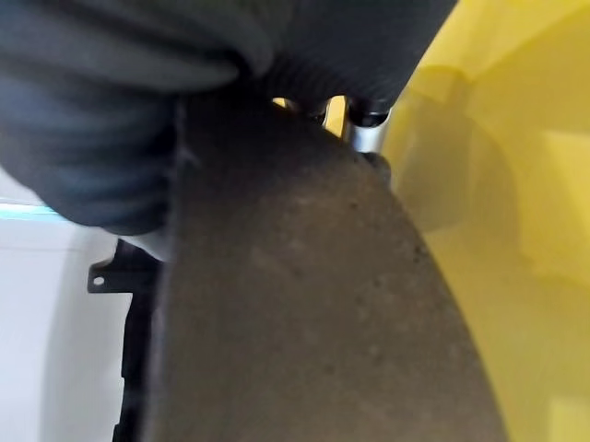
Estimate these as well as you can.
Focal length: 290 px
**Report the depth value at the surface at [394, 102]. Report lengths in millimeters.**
approximately 87 millimeters

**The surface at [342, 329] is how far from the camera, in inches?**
approximately 1.8 inches

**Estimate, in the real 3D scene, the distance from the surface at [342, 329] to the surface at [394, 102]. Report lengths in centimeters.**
approximately 7.2 centimeters

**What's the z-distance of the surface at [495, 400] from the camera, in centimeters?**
approximately 5.2 centimeters

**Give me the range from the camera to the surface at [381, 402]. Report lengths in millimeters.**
approximately 43 millimeters

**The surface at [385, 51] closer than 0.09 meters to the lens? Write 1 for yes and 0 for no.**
1

